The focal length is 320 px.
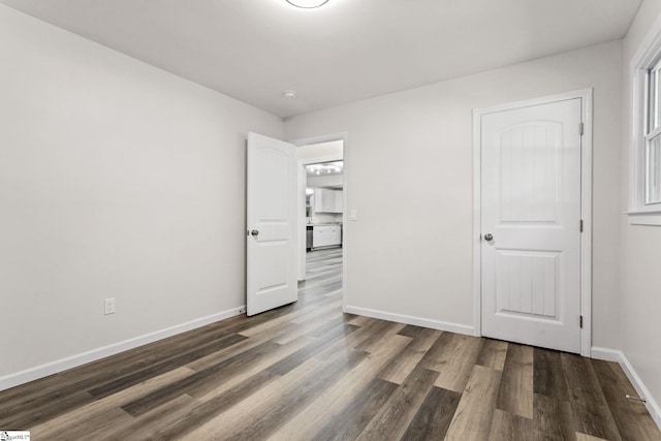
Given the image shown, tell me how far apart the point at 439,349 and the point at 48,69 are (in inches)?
138

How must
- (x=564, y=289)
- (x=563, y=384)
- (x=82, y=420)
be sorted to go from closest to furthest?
(x=82, y=420) → (x=563, y=384) → (x=564, y=289)

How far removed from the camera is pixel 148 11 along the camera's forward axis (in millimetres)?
2061

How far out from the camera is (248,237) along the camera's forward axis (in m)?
3.53

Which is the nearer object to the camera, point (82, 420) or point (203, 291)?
point (82, 420)

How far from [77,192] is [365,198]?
8.30 feet

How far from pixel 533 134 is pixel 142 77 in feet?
10.8

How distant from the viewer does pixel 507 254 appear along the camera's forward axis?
2797 mm

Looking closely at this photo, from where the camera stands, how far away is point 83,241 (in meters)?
2.35

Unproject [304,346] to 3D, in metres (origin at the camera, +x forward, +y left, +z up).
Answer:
(2.69, 0.22, -1.05)

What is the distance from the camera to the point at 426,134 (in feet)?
10.5

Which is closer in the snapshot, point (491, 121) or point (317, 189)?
point (491, 121)

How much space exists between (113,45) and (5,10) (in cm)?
58

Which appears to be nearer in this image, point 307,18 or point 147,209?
point 307,18

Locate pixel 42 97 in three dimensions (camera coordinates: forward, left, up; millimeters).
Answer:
(2166, 1930, 825)

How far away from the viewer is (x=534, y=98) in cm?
266

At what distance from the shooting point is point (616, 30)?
7.36ft

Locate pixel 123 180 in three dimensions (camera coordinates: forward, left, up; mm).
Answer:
(2584, 1657, 322)

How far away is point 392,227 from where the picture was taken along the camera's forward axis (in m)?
3.38

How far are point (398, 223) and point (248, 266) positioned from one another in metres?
1.67

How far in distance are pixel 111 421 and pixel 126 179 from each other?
1.74 metres

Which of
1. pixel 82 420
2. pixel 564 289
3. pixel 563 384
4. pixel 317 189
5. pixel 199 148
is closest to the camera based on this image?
pixel 82 420

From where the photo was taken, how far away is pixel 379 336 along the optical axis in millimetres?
2932
